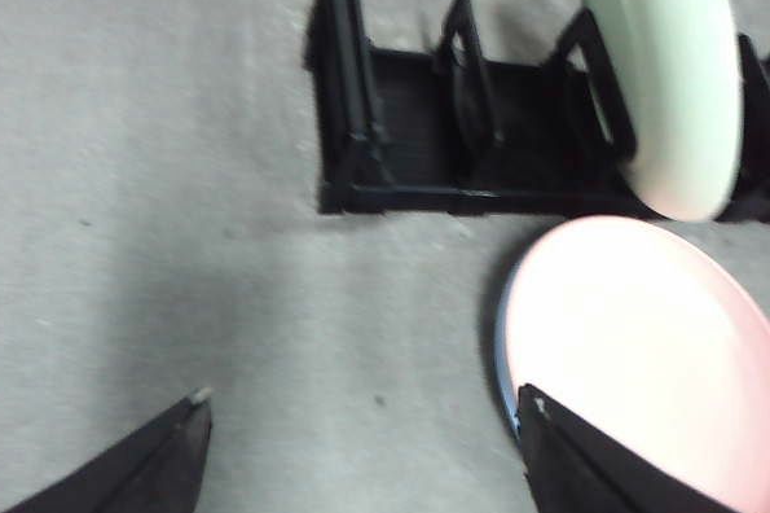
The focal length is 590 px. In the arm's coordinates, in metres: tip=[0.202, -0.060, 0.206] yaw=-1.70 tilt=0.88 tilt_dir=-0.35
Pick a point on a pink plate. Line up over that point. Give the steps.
Pink plate: pixel (630, 327)
Spot straight below the gripper: (267, 503)
Offset right in the picture ≈ 0.225 m
Offset up in the picture ≈ 0.111 m
Picture right, in the arm's axes = (cos(yaw), sin(yaw)) = (cos(-1.70), sin(-1.70)) = (-0.129, -0.992)
Picture up, in the arm's axes = (-sin(yaw), cos(yaw)) = (0.992, -0.129)
Move = offset right · picture right + offset up · picture up = 0.225 · (-0.129, -0.992) + 0.111 · (0.992, -0.129) = (0.081, -0.238) m
Target = tip + move = (0.202, -0.060) + (0.081, -0.238) = (0.283, -0.298) m
Length of the move = √(0.081² + (-0.238)²) = 0.251 m
Already lined up (within 0.02 m)? 0.251 ≥ 0.02, so no
